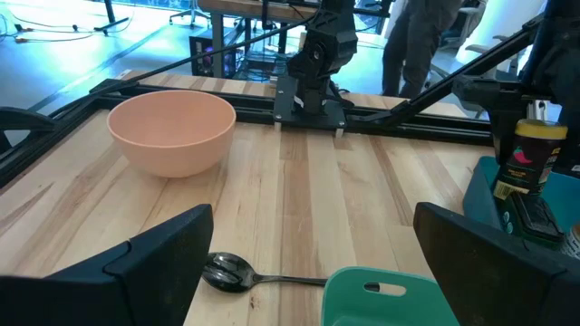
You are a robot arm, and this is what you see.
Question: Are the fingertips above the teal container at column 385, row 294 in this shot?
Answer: Yes.

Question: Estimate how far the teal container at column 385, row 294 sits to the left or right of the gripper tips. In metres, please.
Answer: Roughly 0.065 m right.

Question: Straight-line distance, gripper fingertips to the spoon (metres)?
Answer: About 0.183 m.

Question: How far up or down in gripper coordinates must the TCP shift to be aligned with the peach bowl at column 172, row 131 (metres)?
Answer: You'd move 0.042 m down.

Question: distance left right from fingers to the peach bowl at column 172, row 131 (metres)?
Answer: Maybe 0.182 m left.

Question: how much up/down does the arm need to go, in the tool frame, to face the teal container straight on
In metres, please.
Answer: I'd say 0.123 m down.

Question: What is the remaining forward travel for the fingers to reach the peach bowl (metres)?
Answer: Estimated 0.314 m.

